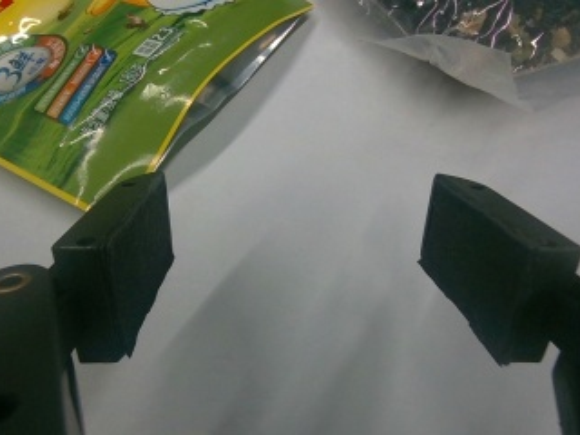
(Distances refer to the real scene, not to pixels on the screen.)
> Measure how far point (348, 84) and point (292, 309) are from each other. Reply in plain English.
Going straight from point (348, 84) to point (292, 309) covers 10.4 centimetres.
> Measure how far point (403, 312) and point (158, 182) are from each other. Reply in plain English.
Going straight from point (403, 312) to point (158, 182) covers 7.9 centimetres.
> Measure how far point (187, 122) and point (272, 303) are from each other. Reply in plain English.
Going straight from point (187, 122) to point (272, 303) covers 6.9 centimetres.
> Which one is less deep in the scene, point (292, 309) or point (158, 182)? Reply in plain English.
Of the two, point (292, 309) and point (158, 182), the one nearest the camera is point (158, 182).
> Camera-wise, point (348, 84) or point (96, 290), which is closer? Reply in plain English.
The nearer to the camera, of point (348, 84) and point (96, 290), is point (96, 290).
